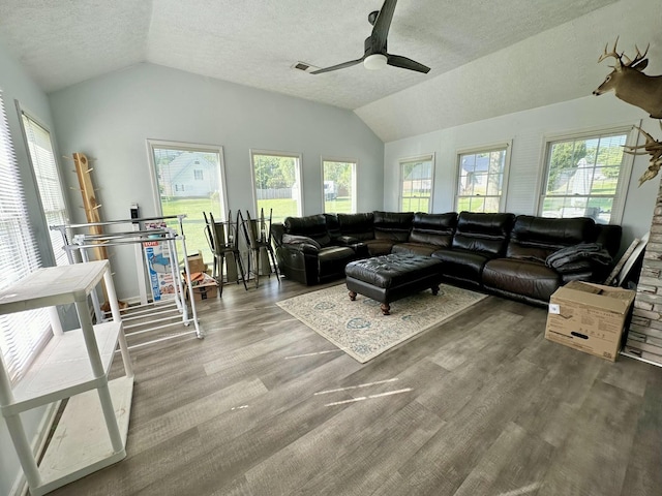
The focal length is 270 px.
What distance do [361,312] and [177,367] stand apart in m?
1.84

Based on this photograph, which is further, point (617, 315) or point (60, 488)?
point (617, 315)

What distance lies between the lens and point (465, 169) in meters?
4.92

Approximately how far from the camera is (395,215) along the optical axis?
5367mm

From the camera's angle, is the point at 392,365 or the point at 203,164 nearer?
the point at 392,365

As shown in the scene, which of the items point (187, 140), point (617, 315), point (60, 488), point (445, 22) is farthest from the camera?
point (187, 140)

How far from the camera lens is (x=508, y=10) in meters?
2.53

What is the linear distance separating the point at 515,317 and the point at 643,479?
175cm

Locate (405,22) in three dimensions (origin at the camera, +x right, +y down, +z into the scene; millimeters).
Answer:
(750, -2260, 2658)

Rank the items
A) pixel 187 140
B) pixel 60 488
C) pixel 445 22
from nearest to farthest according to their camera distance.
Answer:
pixel 60 488 < pixel 445 22 < pixel 187 140

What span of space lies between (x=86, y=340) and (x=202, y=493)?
0.91 metres

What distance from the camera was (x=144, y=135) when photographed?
3.43m

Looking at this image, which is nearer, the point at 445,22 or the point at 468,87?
the point at 445,22

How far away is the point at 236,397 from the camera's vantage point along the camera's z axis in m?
1.83

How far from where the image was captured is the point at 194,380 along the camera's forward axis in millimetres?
1996

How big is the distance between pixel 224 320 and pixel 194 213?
6.24 feet

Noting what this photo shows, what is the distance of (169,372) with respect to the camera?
2094 mm

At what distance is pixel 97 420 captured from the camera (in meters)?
1.66

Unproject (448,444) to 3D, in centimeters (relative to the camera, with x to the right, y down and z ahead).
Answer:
(64, 107, 145)

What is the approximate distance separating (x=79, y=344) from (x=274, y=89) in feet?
13.6

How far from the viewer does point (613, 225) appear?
3270 mm

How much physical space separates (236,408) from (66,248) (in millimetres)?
1826

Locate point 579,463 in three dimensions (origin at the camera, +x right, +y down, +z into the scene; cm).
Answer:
(125, 109, 134)
